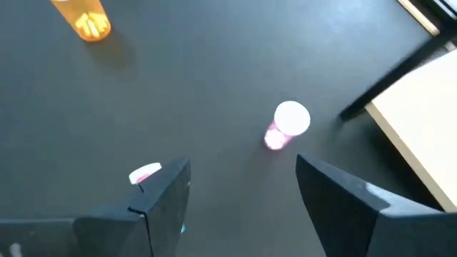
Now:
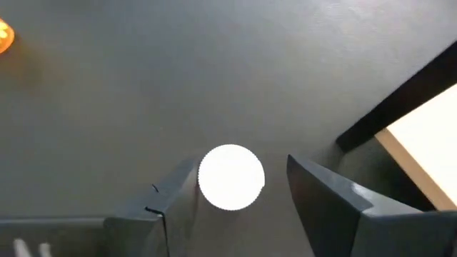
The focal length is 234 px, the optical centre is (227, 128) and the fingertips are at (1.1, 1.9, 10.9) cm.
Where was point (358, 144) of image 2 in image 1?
[353, 114]
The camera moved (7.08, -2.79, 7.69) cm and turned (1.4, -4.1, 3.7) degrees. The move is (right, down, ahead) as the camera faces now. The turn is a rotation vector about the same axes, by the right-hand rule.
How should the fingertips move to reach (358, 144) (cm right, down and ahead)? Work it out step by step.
Match in image 1: (353, 114)
Lens distortion: small
With the camera's turn undone = (353, 114) rotated by (-1.4, 4.1, -3.7) degrees = (374, 110)
Disparity in y = 110 - 144 = -34 px
Pixels from centre = 110 - 128 = -18 px
Depth = (focal length · move down - pixels from centre · move ahead) / disparity = (234 · (-2.79) - (-18) · 7.69) / (-34) = (-652.86 - (-138.42)) / (-34) = -514.44 / (-34) = 15.1 cm
Right of the camera ≈ 8.6 cm
Down from the camera ≈ 1.1 cm
From the fingertips = (right, down, depth) - fingertips = (8.6, 1.1, 15.1) - (1.1, 1.9, 10.9) = (7.5, -0.8, 4.2) cm
Would the fingertips close on that exact spot? no
